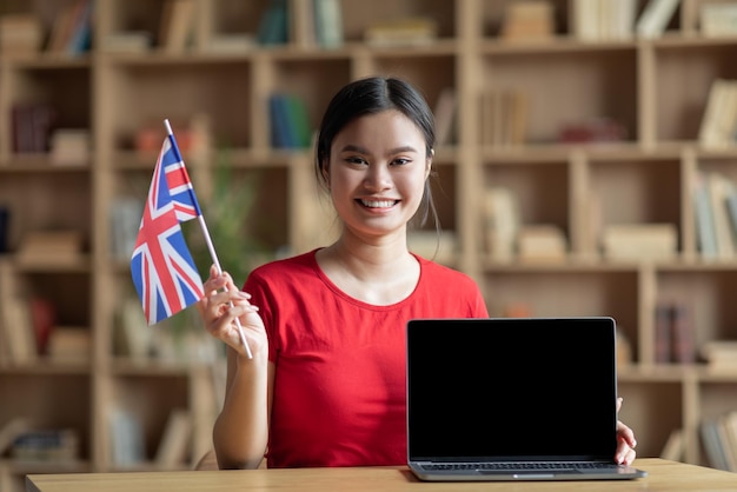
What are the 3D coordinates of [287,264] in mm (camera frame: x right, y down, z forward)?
(-148, 34, 2055)

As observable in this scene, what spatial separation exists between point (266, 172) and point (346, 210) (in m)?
3.04

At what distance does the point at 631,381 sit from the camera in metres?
4.68

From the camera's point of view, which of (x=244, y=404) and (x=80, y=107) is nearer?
(x=244, y=404)

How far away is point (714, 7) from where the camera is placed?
4473 mm

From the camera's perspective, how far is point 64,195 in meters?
5.15

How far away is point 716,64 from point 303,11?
1744 mm

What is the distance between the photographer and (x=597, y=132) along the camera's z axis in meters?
4.59

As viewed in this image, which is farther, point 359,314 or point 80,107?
point 80,107

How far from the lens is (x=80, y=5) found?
16.1 ft

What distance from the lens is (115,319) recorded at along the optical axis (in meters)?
4.88

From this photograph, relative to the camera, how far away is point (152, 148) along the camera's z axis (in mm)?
4871

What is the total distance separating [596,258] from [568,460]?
293 centimetres

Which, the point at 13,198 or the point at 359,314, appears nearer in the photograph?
the point at 359,314

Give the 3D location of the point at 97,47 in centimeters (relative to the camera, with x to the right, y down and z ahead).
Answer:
(-118, -86, 486)

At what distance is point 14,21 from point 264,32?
115 centimetres

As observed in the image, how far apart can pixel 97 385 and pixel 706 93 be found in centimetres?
288

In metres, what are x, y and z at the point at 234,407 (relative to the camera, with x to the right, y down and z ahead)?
(-0.22, 0.26, 1.83)

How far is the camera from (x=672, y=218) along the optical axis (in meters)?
4.68

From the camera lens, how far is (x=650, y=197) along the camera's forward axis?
4.71 m

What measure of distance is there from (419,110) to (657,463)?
2.41 ft
